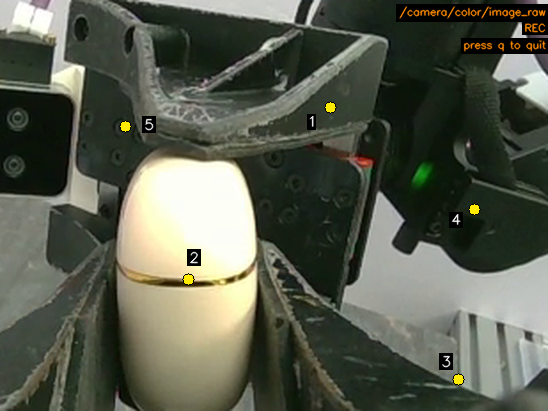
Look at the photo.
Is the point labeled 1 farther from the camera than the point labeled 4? no
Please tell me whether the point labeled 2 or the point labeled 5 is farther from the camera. the point labeled 5
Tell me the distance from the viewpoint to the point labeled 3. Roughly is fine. 0.69 metres
